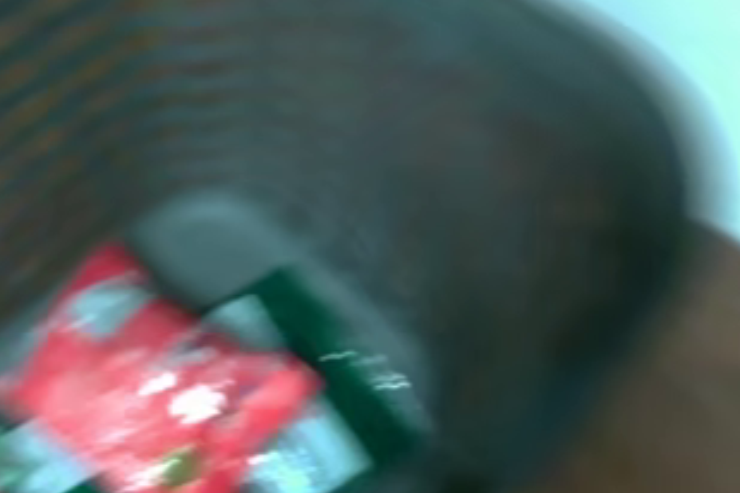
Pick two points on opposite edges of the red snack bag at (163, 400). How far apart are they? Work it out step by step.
True size ≈ 13.8 cm
Endpoints: (47, 316), (247, 460)
Apparent size = sqrt((247 - 47)^2 + (460 - 316)^2) = 246 px
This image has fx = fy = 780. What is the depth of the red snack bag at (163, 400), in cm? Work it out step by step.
Distance = focal length * true size / apparent size = 780 * 13.8 / 246 = 43.8 cm
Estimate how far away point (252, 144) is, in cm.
43.3
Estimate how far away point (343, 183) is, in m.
0.415
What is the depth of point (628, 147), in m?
0.261
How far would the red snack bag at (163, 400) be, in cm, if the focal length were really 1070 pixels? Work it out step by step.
Distance = focal length * true size / apparent size = 1070 * 13.8 / 246 = 60.0 cm
